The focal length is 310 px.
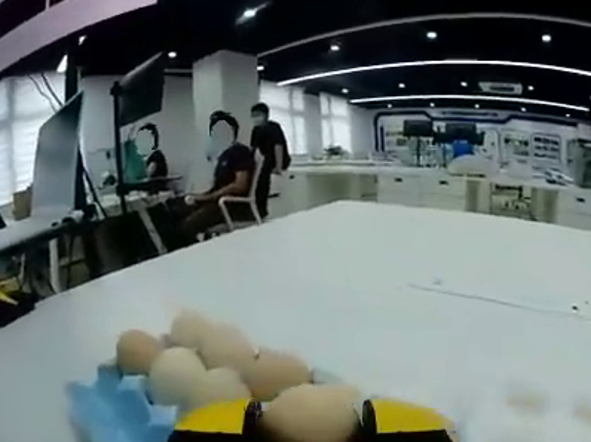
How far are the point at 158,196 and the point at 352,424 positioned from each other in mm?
2218

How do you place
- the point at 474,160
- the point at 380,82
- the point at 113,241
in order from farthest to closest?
the point at 380,82, the point at 474,160, the point at 113,241

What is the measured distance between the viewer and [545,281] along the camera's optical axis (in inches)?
13.99

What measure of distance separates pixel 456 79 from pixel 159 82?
5.538 metres

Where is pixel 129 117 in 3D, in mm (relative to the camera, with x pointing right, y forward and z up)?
(-927, 1525, 602)

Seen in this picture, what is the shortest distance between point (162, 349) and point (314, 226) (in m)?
0.578

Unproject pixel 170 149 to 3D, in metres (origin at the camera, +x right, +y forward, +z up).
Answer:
(-2.022, 4.710, 1.200)

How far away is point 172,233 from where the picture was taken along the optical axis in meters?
2.031

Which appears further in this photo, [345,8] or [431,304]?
[345,8]

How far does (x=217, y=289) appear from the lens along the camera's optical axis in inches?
16.53

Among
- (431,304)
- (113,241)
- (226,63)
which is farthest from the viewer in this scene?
(226,63)

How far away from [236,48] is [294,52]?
112.9 centimetres

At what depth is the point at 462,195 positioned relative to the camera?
7.511 ft

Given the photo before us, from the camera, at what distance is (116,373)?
19.1 cm

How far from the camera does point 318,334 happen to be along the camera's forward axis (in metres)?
0.299

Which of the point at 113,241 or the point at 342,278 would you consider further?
the point at 113,241

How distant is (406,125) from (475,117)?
4.619 ft

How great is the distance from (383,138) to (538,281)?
227.83 inches

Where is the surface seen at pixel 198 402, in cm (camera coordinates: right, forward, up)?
(-5.4, 14.2, -9.6)

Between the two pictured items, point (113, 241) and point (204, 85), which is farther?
point (204, 85)

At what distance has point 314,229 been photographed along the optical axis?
73.2 cm

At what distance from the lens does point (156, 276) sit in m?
0.486

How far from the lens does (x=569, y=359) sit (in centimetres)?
18.8
